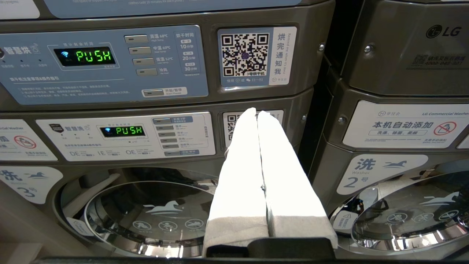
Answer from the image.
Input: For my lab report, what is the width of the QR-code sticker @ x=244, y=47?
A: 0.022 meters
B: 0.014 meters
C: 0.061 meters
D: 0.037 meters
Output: C
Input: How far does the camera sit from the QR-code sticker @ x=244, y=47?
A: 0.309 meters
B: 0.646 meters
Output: A
